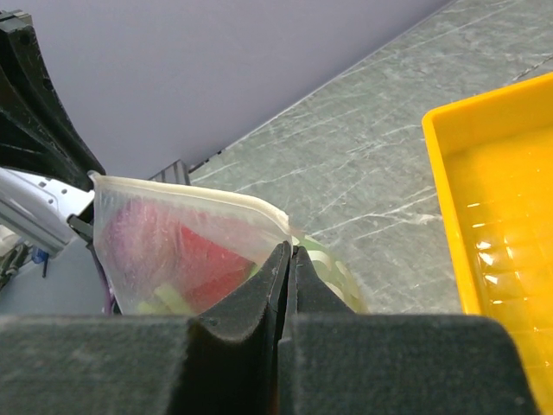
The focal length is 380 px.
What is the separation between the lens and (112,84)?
2.179ft

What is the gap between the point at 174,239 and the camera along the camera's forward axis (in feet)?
0.81

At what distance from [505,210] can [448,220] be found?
0.308 feet

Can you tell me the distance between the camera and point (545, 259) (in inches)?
12.06

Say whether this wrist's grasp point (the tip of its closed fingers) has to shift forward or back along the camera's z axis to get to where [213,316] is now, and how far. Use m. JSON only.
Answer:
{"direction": "back", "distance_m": 0.071}

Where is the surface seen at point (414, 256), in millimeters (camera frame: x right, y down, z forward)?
(142, 50, 375)

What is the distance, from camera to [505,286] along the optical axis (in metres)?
0.31

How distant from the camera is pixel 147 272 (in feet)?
0.88

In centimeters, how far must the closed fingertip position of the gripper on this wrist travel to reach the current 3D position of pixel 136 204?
15.8

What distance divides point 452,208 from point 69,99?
63.6 centimetres

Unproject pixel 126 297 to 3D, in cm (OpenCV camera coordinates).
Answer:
(-10.8, 6.5, 28.0)

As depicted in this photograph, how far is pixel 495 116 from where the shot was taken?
394 millimetres

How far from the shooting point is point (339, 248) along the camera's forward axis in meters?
0.43

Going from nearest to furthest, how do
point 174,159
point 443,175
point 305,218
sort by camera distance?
point 443,175 < point 305,218 < point 174,159

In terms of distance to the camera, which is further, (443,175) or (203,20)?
(203,20)

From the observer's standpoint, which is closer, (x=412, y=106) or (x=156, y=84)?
(x=412, y=106)

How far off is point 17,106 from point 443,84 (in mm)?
512

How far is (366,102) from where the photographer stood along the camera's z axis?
0.60 m

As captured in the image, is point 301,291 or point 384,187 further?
point 384,187

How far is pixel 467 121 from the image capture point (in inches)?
15.89

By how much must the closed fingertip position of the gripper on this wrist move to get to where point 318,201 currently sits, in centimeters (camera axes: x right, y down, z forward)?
(5.1, -2.7, 35.1)

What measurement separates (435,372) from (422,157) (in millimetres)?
467

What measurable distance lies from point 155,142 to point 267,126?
22.0cm

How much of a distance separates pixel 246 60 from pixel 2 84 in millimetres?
492

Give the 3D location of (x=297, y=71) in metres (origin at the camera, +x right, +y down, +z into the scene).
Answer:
(0.043, -0.268, 0.736)

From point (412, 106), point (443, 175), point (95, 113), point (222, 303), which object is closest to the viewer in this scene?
point (222, 303)

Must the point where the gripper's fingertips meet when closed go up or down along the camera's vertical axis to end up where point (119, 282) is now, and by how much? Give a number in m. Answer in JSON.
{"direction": "down", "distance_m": 0.037}
